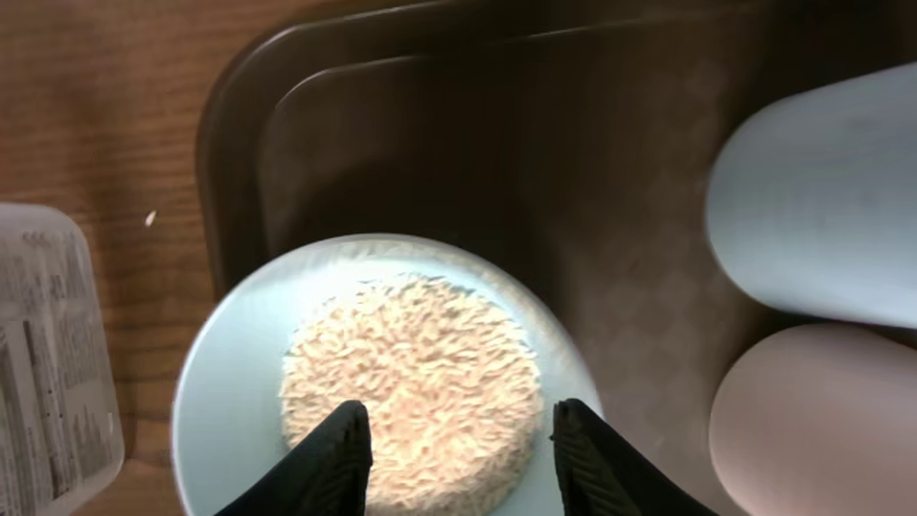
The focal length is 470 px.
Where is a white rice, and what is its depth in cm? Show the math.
Location: (409, 346)
Endpoints: (281, 395), (540, 395)
Apparent span = 540 - 281 = 259 px
True span ~ 9.3 cm
Depth = focal length * true span / apparent span = 470 * 9.3 / 259 = 16.9 cm
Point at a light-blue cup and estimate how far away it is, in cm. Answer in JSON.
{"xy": [227, 437], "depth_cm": 14.6}
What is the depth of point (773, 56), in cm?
15.4
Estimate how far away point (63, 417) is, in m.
0.156
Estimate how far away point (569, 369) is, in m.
0.128
